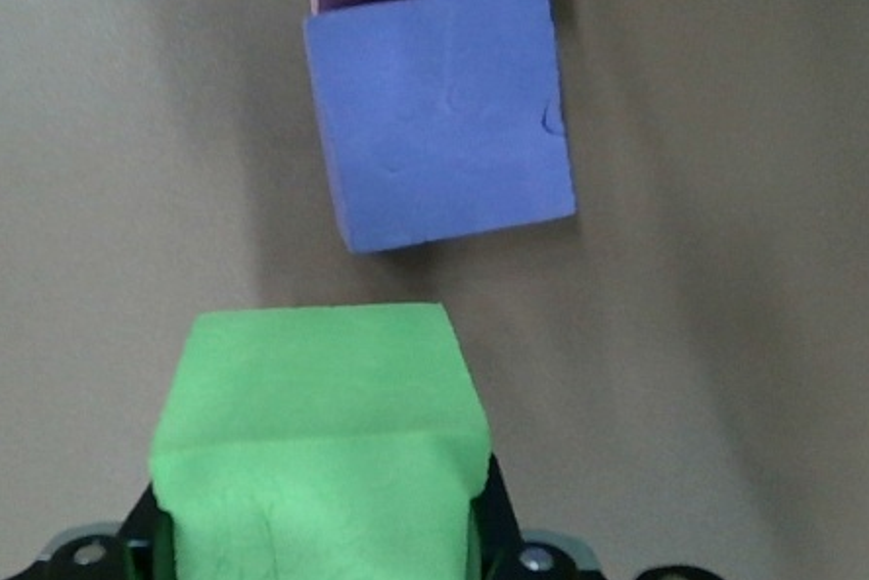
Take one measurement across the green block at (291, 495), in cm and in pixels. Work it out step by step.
Actual size: about 5.4 cm
Endpoints: (157, 495), (474, 495)
Size in the image = 474 - 157 = 317 px
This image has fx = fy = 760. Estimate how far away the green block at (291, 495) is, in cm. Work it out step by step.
Distance = focal length * actual size / size in the image = 760 * 5.4 / 317 = 12.9 cm
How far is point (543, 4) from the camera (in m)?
0.183
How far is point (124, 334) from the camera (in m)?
0.242
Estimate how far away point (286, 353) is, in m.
0.158
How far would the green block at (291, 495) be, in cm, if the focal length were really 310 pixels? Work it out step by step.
Distance = focal length * actual size / size in the image = 310 * 5.4 / 317 = 5.3 cm
